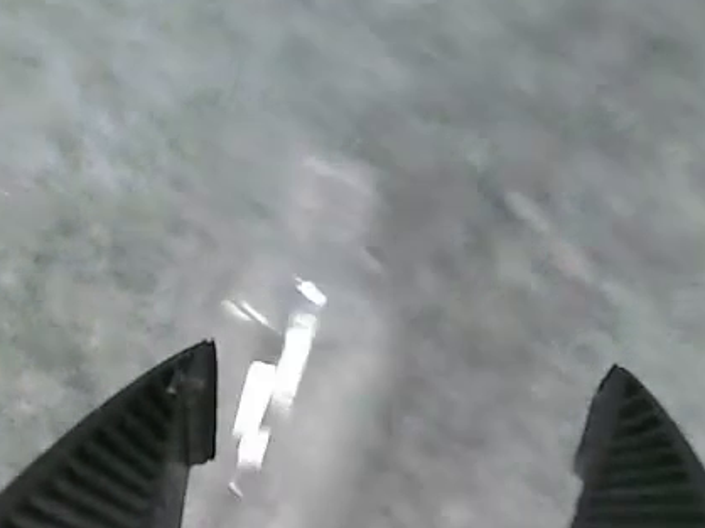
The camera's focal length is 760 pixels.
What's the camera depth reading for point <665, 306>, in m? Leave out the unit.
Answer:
0.186
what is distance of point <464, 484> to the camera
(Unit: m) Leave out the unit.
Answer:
0.193
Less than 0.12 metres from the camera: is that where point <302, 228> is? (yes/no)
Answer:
No
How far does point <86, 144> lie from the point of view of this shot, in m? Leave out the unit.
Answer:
0.157
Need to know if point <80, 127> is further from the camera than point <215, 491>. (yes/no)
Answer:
No
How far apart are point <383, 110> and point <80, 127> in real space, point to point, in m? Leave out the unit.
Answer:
0.064
